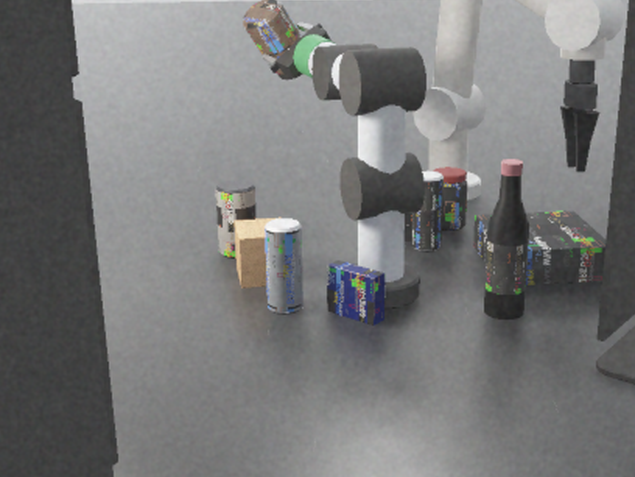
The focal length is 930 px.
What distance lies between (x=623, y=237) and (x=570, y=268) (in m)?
0.543

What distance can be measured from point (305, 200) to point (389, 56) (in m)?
0.650

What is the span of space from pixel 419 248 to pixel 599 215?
16.57 inches

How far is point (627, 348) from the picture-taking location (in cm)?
123.2

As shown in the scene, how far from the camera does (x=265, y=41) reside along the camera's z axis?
1.751 m

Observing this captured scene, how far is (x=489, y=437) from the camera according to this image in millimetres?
1054

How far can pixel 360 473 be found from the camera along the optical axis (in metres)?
0.996

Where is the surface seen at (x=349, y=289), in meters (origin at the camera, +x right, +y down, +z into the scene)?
(0.047, 0.073, 1.353)

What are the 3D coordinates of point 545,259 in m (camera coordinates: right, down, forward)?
(0.363, 0.033, 1.461)

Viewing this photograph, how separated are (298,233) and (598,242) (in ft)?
1.642

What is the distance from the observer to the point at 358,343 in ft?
4.229

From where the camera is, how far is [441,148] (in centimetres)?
188.1

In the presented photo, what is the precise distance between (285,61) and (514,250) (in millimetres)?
618

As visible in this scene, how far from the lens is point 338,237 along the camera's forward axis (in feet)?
5.580

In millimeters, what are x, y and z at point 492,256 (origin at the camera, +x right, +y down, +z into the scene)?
(253, 26, 1331)

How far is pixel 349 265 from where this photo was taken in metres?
1.364

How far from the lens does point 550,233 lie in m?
1.529
